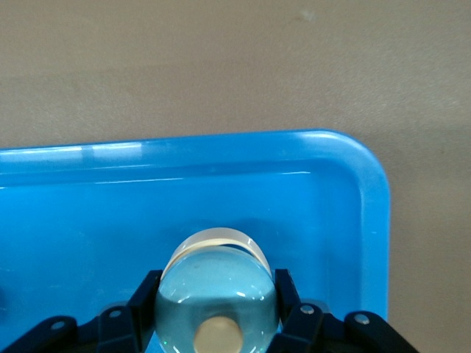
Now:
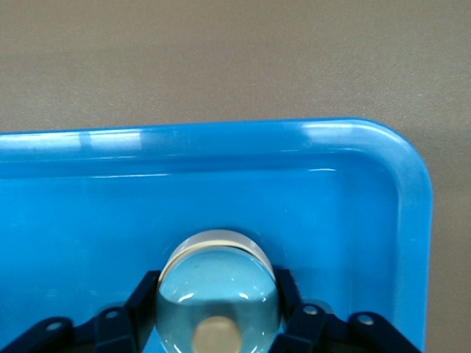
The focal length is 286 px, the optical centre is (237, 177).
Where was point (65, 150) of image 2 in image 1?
[74, 162]
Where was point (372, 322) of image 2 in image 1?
on the gripper
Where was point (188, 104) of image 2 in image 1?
[180, 117]
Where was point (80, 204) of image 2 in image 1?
[87, 207]
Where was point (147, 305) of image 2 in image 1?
on the gripper
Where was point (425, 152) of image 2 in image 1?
[390, 155]
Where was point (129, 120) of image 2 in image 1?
[129, 132]
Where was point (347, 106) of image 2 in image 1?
[320, 116]
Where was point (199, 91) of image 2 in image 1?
[190, 105]
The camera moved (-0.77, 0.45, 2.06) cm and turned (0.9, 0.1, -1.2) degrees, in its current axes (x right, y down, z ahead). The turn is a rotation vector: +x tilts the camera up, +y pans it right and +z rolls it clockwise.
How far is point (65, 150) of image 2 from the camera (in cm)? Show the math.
Match in image 1: (74, 162)
Lens distortion: small
With the camera's turn undone = (74, 162) rotated by (-0.9, -0.1, 1.2) degrees = (74, 163)
Parallax in y = 163 - 150 = 13 px
Pixels from centre = 163 - 177 = -14 px
Depth = (focal length * move down - pixels from centre * move ahead) / parallax = (286 * 0.45 - (-14) * 2.06) / 13 = (128.7 - (-28.84)) / 13 = 157.54 / 13 = 12.1 cm
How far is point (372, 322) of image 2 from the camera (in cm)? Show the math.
Match in image 1: it moves with the camera, so can't triangulate
Depth by eye ≈ 10.0 cm
